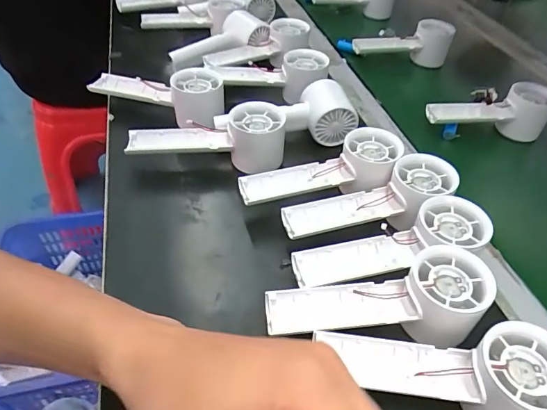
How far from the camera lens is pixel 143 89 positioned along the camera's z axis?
485 mm

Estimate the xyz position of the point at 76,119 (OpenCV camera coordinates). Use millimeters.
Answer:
(-475, -206, 1038)

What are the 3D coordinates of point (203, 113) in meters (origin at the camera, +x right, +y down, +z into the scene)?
(-0.077, -0.101, 0.462)

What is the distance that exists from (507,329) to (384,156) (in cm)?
19.2

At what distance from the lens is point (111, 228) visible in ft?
1.239

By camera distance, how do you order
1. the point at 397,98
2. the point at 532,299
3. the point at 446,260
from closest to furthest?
1. the point at 446,260
2. the point at 532,299
3. the point at 397,98

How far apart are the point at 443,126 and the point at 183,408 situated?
45.4cm

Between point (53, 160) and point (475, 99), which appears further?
point (53, 160)

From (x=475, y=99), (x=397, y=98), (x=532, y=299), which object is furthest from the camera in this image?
(x=397, y=98)

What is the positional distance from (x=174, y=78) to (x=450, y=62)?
59.0cm

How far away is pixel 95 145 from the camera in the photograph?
52.63 inches

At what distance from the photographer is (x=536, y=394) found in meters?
0.235

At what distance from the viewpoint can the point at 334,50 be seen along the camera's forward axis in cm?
66.0

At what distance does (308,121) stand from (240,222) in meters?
0.146

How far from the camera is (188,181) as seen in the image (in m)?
0.433

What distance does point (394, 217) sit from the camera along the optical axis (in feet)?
1.188

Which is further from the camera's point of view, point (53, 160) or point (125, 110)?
point (53, 160)

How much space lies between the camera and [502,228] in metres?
0.597

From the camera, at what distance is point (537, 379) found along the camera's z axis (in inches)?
9.55

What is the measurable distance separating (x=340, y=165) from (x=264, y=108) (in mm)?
107

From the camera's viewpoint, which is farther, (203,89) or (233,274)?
(203,89)

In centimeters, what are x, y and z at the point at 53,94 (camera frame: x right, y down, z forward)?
(-51.0, -25.6, 99.8)

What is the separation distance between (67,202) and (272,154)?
0.883 metres
